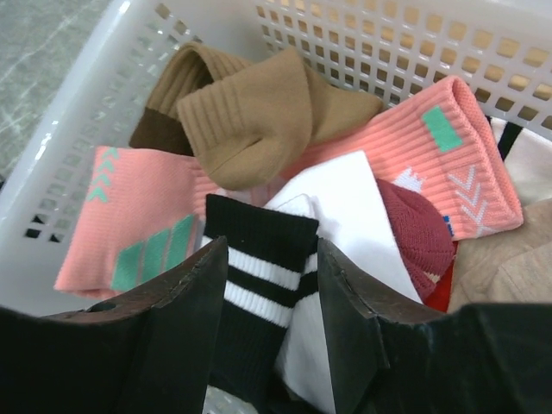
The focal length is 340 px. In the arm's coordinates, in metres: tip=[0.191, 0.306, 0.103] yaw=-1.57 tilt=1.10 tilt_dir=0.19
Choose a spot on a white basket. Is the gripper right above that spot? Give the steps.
White basket: pixel (362, 35)
Spot straight below the gripper: (287, 249)
Offset right in the image ≈ 0.041 m
Offset up in the image ≈ 0.108 m
Image right, in the arm's axes = (cos(yaw), sin(yaw)) = (cos(-1.57), sin(-1.57)) = (0.001, -1.000)
Image up, in the arm's axes = (-sin(yaw), cos(yaw)) = (1.000, 0.001)
Move = offset right × image right + offset up × image up = 0.041 × (0.001, -1.000) + 0.108 × (1.000, 0.001) = (0.108, -0.041) m
New position = tip + move = (0.191, 0.306) + (0.108, -0.041) = (0.299, 0.265) m
Distance to move = √(0.108² + (-0.041)²) = 0.116 m
Lined up (within 0.02 m)? 0.116 ≥ 0.02, so no
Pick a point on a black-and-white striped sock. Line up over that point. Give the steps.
Black-and-white striped sock: pixel (257, 302)
Spot straight below the gripper: (287, 249)
Offset right in the image ≈ -0.018 m
Offset up in the image ≈ -0.026 m
Image right, in the arm's axes = (cos(yaw), sin(yaw)) = (cos(-1.57), sin(-1.57)) = (0.001, -1.000)
Image up, in the arm's axes = (-sin(yaw), cos(yaw)) = (1.000, 0.001)
Move = offset right × image right + offset up × image up = -0.018 × (0.001, -1.000) + (-0.026) × (1.000, 0.001) = (-0.026, 0.018) m
New position = tip + move = (0.191, 0.306) + (-0.026, 0.018) = (0.165, 0.324) m
Distance to move = √((-0.026)² + 0.018²) = 0.032 m
Lined up before the move (within 0.02 m)? 0.032 ≥ 0.02, so no
